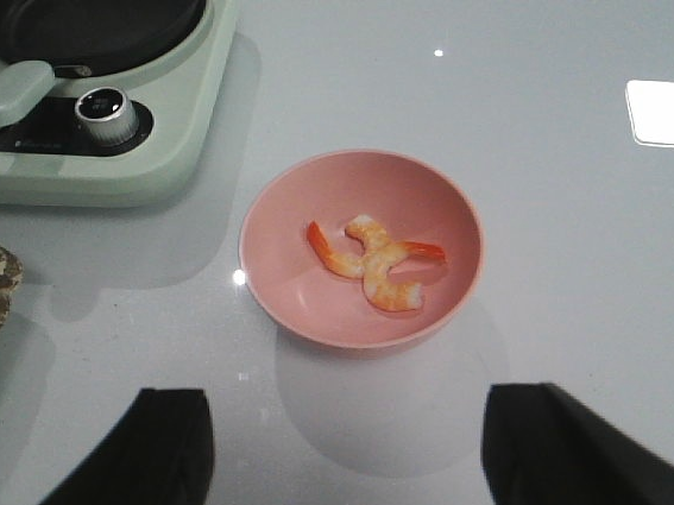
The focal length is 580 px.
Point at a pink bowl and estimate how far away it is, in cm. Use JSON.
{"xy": [334, 187], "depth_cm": 36.5}
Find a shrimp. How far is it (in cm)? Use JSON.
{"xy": [390, 296], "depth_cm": 34.9}
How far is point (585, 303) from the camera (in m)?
0.36
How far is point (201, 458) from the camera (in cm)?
10.1
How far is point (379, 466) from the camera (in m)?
0.31
